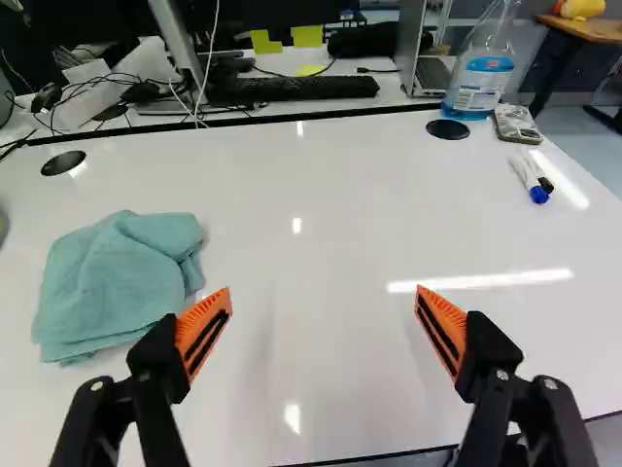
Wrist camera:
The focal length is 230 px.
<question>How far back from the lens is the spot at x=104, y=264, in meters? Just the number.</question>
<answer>0.241</answer>
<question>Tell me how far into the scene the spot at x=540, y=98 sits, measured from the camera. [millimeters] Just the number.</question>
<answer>1885</answer>
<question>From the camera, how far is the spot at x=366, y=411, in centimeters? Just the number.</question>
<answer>20.5</answer>
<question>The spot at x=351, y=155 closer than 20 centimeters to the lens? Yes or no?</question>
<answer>no</answer>
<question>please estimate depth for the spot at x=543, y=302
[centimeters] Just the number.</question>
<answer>26.0</answer>
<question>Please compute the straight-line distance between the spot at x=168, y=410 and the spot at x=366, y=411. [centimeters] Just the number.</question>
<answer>17.2</answer>
